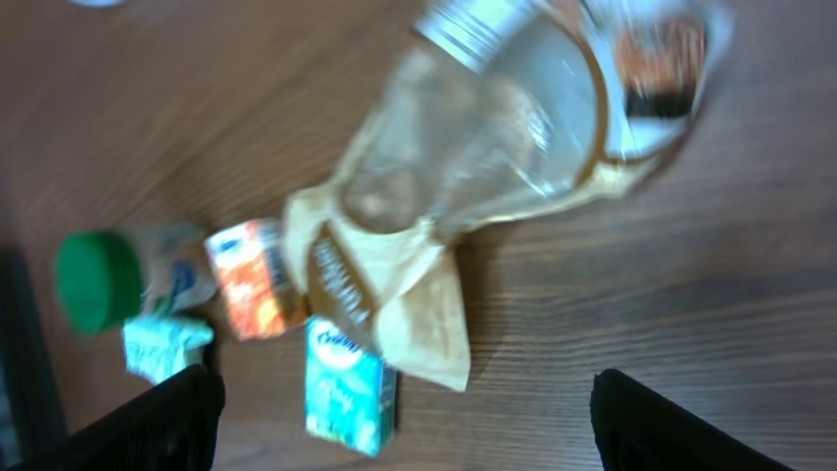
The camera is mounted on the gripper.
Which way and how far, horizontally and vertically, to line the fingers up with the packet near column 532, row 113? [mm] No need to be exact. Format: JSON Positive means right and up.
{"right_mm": 43, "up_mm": 47}
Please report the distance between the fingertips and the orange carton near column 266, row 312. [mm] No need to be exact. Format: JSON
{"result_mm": 203}
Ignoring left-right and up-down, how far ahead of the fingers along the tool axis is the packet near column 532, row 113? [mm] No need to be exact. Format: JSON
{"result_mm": 90}
